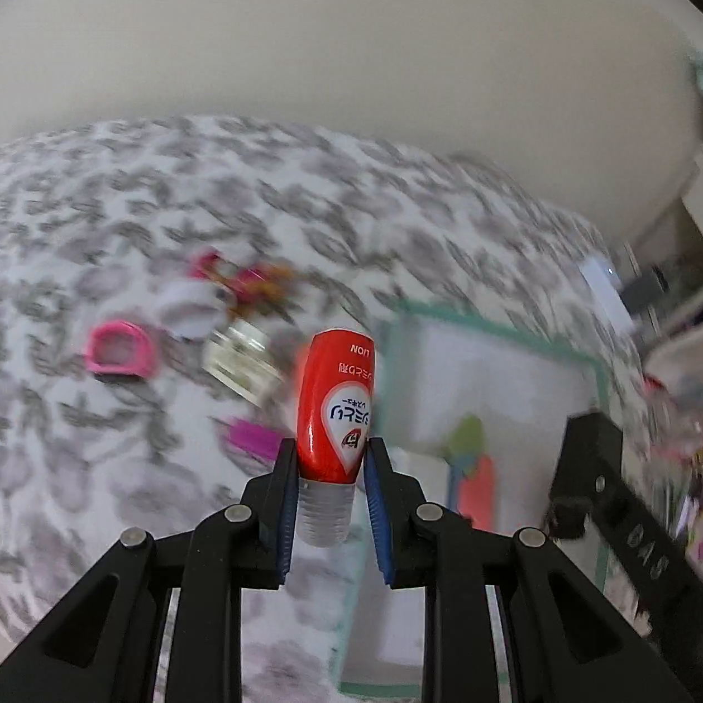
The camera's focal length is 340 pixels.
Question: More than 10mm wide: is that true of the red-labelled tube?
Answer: yes

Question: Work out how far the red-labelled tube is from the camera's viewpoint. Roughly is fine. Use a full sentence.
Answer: The depth of the red-labelled tube is 110mm.

